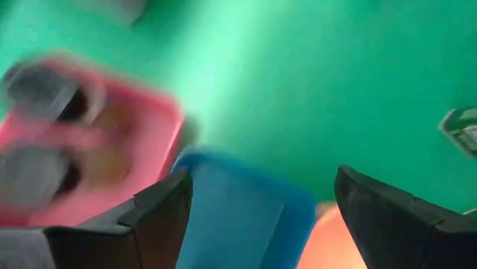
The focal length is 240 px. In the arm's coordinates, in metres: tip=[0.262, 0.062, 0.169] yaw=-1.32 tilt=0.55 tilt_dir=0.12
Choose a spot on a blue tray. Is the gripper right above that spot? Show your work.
Blue tray: at (252, 220)
Where the gripper would land: (239, 181)
Offset right in the picture ≈ 0.014 m
Offset up in the picture ≈ -0.042 m
Picture right, in the arm's axes = (cos(yaw), sin(yaw)) = (cos(-1.32), sin(-1.32)) = (0.248, -0.969)
Picture up, in the arm's axes = (-sin(yaw), cos(yaw)) = (0.969, 0.248)
Move = offset right × picture right + offset up × picture up = 0.014 × (0.248, -0.969) + (-0.042) × (0.969, 0.248) = (-0.037, -0.024) m
New position = tip + move = (0.262, 0.062) + (-0.037, -0.024) = (0.225, 0.038) m
Length of the move = √((-0.037)² + (-0.024)²) = 0.044 m
Lined up (within 0.02 m)? 0.044 ≥ 0.02, so no
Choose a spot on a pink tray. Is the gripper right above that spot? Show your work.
Pink tray: at (151, 141)
Where the gripper would land: (239, 181)
Offset right in the picture ≈ -0.094 m
Offset up in the picture ≈ 0.043 m
Picture right, in the arm's axes = (cos(yaw), sin(yaw)) = (cos(-1.32), sin(-1.32)) = (0.248, -0.969)
Picture up, in the arm's axes = (-sin(yaw), cos(yaw)) = (0.969, 0.248)
Move = offset right × picture right + offset up × picture up = -0.094 × (0.248, -0.969) + 0.043 × (0.969, 0.248) = (0.018, 0.102) m
New position = tip + move = (0.262, 0.062) + (0.018, 0.102) = (0.280, 0.164) m
Length of the move = √(0.018² + 0.102²) = 0.104 m
Lined up (within 0.02 m)? 0.104 ≥ 0.02, so no
